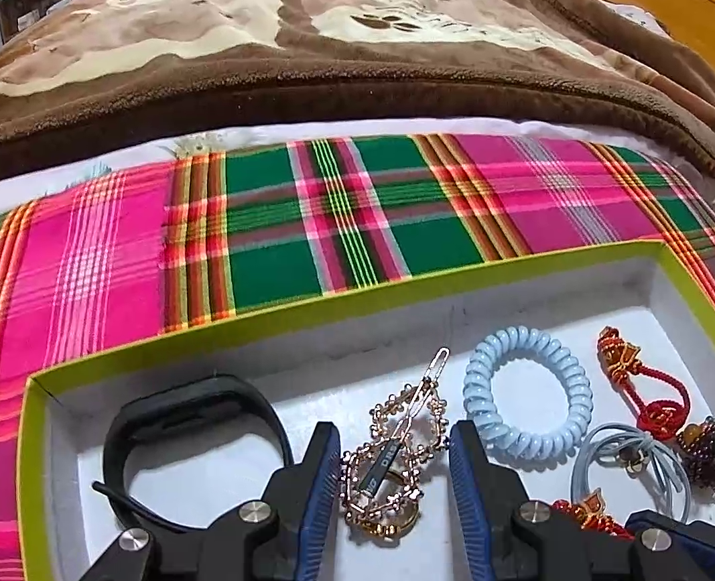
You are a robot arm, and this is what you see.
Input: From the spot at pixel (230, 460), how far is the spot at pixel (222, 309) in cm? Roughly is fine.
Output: 6
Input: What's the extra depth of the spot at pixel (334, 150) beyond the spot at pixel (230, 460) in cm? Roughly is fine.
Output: 11
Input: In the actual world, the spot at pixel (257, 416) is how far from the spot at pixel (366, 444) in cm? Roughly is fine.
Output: 4
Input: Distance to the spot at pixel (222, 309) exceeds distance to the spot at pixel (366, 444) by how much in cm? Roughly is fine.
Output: 3
